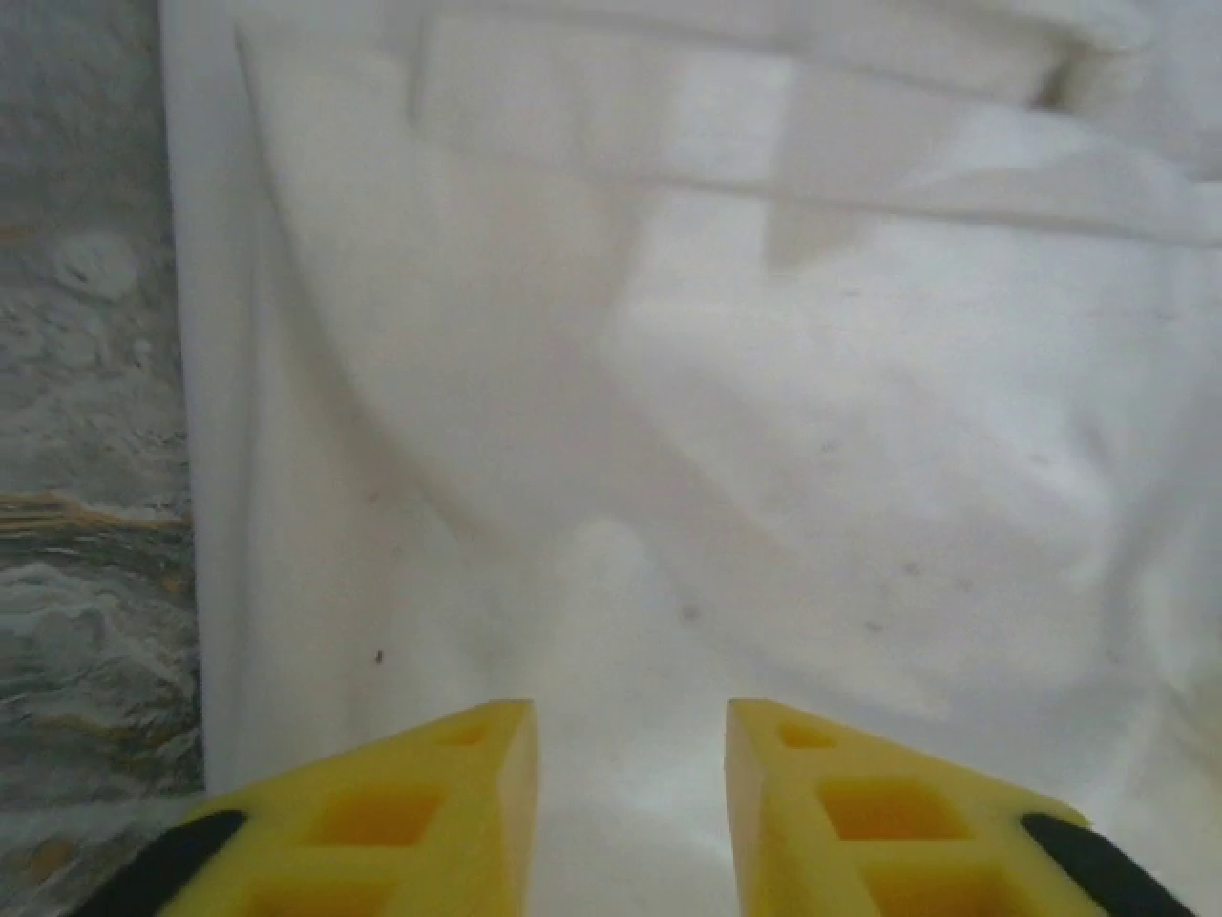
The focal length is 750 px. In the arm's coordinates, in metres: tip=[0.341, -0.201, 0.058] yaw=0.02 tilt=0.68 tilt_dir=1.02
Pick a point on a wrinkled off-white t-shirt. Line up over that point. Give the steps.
Wrinkled off-white t-shirt: at (673, 358)
Where the gripper would land: (543, 689)
Offset right in the image ≈ 0.025 m
Offset up in the image ≈ 0.060 m
Image right, in the arm's axes = (cos(yaw), sin(yaw)) = (cos(0.02), sin(0.02)) = (1.000, 0.020)
Image up, in the arm's axes = (-sin(yaw), cos(yaw)) = (-0.020, 1.000)
Move = offset right * image right + offset up * image up = 0.025 * (1.000, 0.020) + 0.060 * (-0.020, 1.000) = (0.024, 0.060) m
Goal = tip + move = (0.341, -0.201) + (0.024, 0.060) = (0.365, -0.141) m
Length of the move = sqrt(0.024^2 + 0.060^2) = 0.065 m
Lined up to begin with (within 0.02 m)? 0.065 >= 0.02, so no
